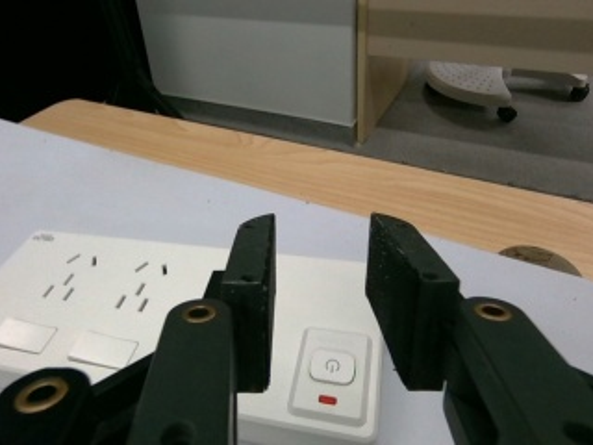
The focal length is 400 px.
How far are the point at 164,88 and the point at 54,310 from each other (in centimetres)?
169.0

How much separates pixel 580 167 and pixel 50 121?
1439mm

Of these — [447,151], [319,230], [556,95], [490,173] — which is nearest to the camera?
[319,230]

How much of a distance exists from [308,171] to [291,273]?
0.161 m

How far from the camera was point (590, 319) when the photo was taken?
0.199 m

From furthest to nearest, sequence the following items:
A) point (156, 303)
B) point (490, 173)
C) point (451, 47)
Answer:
point (490, 173)
point (451, 47)
point (156, 303)

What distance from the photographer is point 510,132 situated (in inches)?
57.53

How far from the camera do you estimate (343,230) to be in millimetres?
258

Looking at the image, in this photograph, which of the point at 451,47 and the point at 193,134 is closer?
the point at 193,134

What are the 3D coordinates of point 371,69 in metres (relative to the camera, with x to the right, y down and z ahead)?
(0.255, -0.520, 1.371)

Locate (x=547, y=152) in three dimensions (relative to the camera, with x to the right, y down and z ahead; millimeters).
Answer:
(838, -233, 1354)

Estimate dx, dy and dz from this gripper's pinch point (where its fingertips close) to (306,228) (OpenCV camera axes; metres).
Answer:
(0.000, -0.002, 0.151)

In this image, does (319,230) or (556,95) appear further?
(556,95)

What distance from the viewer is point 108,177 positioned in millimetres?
331

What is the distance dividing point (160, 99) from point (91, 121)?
1.006 meters

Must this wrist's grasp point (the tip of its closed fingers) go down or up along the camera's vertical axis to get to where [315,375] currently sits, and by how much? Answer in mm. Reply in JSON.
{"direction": "down", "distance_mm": 54}

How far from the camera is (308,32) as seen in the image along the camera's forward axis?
4.258ft

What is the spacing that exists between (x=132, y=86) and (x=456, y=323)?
4.814 ft

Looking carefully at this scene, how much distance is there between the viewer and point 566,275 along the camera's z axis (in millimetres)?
219

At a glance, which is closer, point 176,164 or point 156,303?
point 156,303

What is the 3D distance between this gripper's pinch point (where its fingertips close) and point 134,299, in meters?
0.127

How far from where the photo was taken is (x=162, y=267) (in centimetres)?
21.3

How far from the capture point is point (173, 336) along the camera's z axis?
0.064 meters

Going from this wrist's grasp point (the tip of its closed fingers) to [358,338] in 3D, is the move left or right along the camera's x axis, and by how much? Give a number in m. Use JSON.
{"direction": "right", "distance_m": 0.020}

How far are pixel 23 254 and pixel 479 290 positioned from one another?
10.15 inches

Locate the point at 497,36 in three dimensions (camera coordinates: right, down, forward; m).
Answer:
(0.548, -0.509, 1.103)

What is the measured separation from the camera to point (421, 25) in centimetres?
116.5
